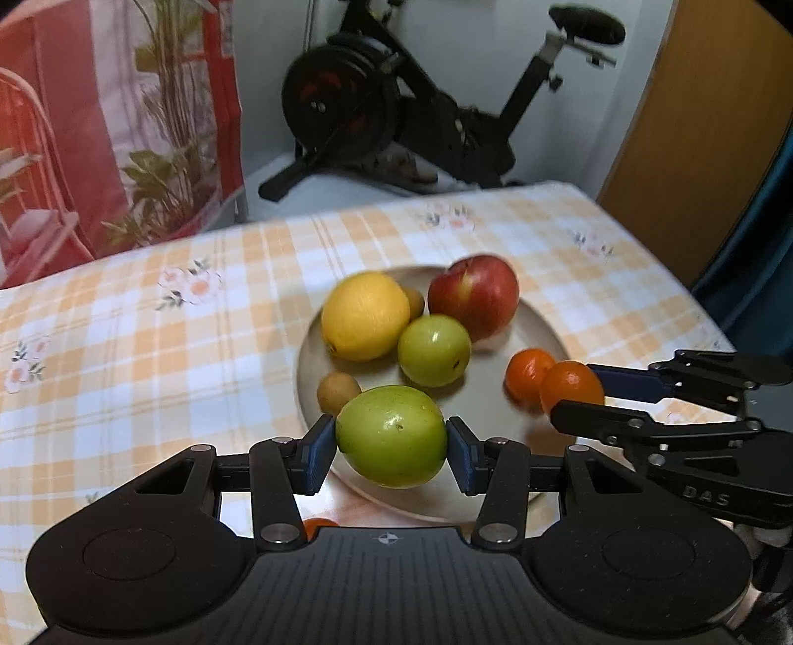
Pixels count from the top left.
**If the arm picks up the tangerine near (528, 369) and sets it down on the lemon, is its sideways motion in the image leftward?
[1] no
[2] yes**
2

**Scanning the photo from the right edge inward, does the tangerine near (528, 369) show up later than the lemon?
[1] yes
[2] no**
2

